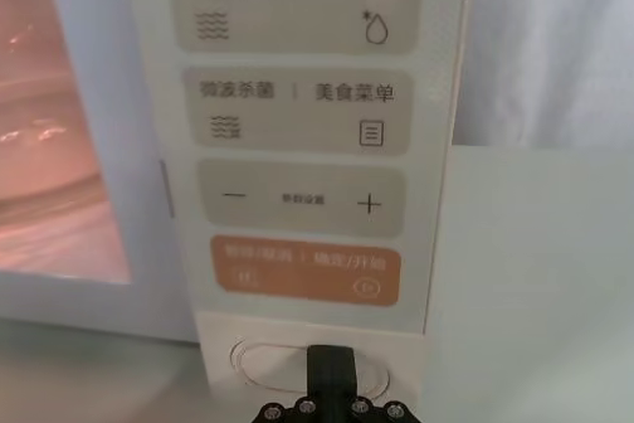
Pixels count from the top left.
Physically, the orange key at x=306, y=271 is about 6 cm in length.
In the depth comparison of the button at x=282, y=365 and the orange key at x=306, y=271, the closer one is the orange key.
